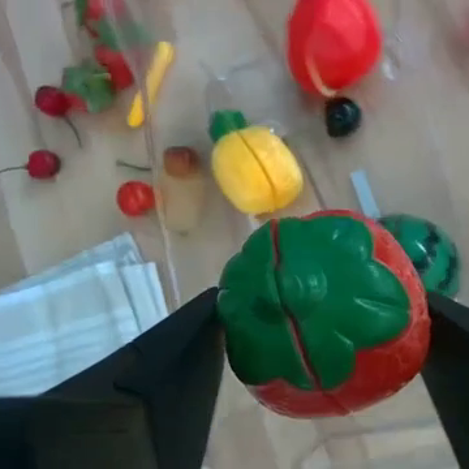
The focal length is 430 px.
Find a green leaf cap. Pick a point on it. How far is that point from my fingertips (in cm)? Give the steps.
Where the fingertips would meet: at (329, 305), depth ≈ 10.9 cm
Green leaf cap: at (323, 313), depth ≈ 7.8 cm
Ahead = object depth − fingertip depth = 7.8 − 10.9 = -3.1 cm
Right of the fingertips ≈ -0.4 cm
Down from the fingertips ≈ -0.4 cm
Total distance = √(ahead² + right² + down²) = √((-3.1)² + (-0.4)² + (-0.4)²) = 3.2 cm
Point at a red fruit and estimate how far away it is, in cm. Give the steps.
Position in the image: (332, 42)
Edges: (287, 48), (382, 48)
Size in pixels = 382 − 287 = 95 px
Actual size ≈ 5.6 cm
Depth = focal length × actual size ÷ size in pixels = 430 × 5.6 ÷ 95 = 25.3 cm
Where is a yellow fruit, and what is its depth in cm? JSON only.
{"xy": [255, 170], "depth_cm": 24.2}
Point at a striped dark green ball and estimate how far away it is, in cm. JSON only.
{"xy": [431, 255], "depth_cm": 22.5}
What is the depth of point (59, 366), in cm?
27.8
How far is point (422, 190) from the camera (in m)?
0.272
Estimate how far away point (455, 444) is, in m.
0.085
